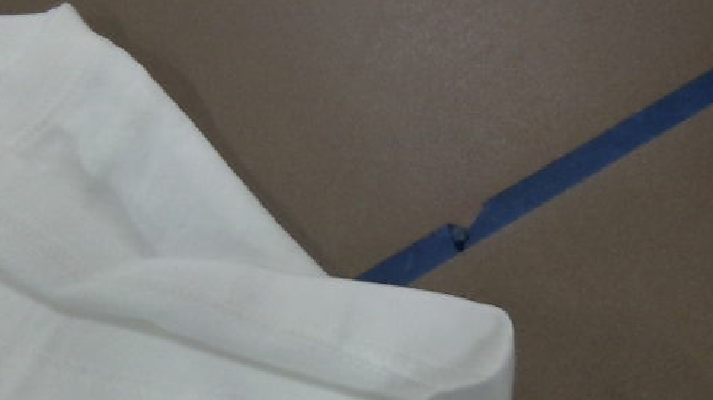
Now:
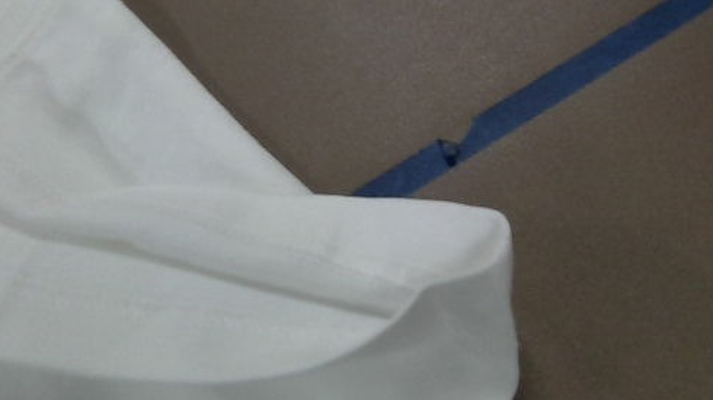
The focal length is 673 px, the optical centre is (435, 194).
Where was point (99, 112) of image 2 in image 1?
[125, 182]
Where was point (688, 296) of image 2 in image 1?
[684, 391]
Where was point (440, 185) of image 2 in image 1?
[448, 269]
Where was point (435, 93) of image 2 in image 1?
[447, 177]
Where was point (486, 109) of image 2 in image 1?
[495, 195]
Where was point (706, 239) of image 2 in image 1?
[703, 335]
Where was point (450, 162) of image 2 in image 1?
[459, 246]
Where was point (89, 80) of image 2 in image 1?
[116, 149]
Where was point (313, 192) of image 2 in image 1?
[326, 274]
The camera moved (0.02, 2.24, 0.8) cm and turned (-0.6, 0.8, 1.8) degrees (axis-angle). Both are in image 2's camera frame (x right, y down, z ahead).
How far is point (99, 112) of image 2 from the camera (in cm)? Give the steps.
In image 1: (125, 182)
Lens distortion: small
Without the rotation = (125, 182) rotated by (0.6, -0.8, -1.8) degrees = (113, 185)
Shift in y = 185 - 112 = 73 px
Pixels from centre = 185 - 194 = -9 px
Depth = (focal length × move down - pixels from centre × move ahead) / shift = (673 × 2.24 - (-9) × 0.8) / 73 = (1507.52 - (-7.2)) / 73 = 1514.72 / 73 = 20.7 cm
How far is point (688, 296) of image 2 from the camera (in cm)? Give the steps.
In image 1: (684, 391)
Lens distortion: small
Without the rotation = (684, 391) rotated by (0.6, -0.8, -1.8) degrees = (679, 375)
Shift in y = 375 - 296 = 79 px
Pixels from centre = 375 - 194 = 181 px
Depth = (focal length × move down - pixels from centre × move ahead) / shift = (673 × 2.24 - 181 × 0.8) / 79 = (1507.52 - 144.8) / 79 = 1362.72 / 79 = 17.2 cm
